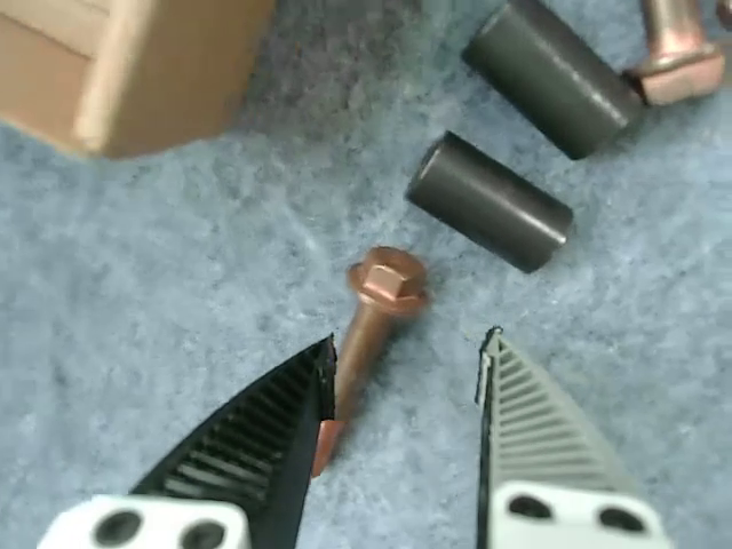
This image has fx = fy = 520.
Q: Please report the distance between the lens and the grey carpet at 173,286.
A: 142 mm
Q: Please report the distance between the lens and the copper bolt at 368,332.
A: 130 mm
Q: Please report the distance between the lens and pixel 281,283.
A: 138 mm
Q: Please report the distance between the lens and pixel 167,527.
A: 71 mm
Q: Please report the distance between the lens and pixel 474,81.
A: 116 mm
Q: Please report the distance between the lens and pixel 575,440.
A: 88 mm
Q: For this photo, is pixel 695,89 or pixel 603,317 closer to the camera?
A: Pixel 695,89
